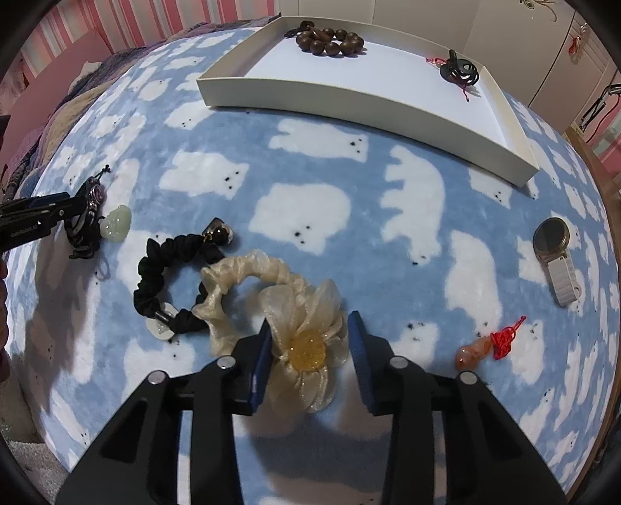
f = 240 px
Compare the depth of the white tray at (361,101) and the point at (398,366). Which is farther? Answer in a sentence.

Comparing how far the white tray at (361,101) and the point at (398,366) are from the camera, the farther is the white tray at (361,101).

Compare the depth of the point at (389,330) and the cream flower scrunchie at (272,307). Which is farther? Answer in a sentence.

Comparing how far the point at (389,330) and the cream flower scrunchie at (272,307) are from the camera, the farther is the point at (389,330).

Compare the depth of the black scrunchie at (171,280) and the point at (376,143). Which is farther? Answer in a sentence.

Comparing how far the black scrunchie at (171,280) and the point at (376,143) are from the camera, the farther is the point at (376,143).

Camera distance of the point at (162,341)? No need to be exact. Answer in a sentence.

The estimated depth of the point at (162,341) from the camera is 12 centimetres.

